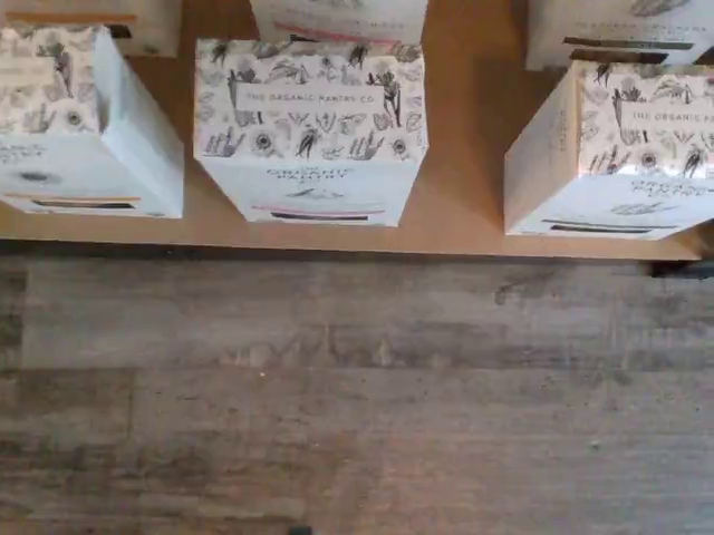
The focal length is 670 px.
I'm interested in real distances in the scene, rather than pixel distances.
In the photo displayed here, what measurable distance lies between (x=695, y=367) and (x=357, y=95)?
1.385 ft

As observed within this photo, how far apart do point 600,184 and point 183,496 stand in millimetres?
417

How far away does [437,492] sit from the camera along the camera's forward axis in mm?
575

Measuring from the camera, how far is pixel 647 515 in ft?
1.902

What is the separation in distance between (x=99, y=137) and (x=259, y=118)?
8.4 centimetres

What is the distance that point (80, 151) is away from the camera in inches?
14.55

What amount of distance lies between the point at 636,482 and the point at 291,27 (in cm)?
46.6

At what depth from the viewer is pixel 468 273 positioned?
603mm

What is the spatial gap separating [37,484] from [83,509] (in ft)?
0.146

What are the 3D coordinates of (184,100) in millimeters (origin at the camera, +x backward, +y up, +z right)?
(-539, 143, -145)

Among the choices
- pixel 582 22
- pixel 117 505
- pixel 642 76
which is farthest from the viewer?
pixel 117 505

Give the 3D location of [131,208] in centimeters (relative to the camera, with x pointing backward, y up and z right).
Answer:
(-49.6, 5.2, -17.3)

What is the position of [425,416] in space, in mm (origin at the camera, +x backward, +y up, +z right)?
(-583, -118, 51)

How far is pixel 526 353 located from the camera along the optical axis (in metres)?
0.594

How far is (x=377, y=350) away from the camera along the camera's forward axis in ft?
1.935

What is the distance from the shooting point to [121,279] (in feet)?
1.938

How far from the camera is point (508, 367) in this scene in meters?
0.591

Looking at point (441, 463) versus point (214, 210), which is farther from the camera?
point (441, 463)

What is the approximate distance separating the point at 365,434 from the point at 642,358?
0.253 m

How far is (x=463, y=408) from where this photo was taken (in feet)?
1.919

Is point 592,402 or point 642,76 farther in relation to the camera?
point 592,402

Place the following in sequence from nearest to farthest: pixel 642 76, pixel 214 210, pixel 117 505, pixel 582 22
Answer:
1. pixel 642 76
2. pixel 582 22
3. pixel 214 210
4. pixel 117 505

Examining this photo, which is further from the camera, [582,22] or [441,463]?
[441,463]
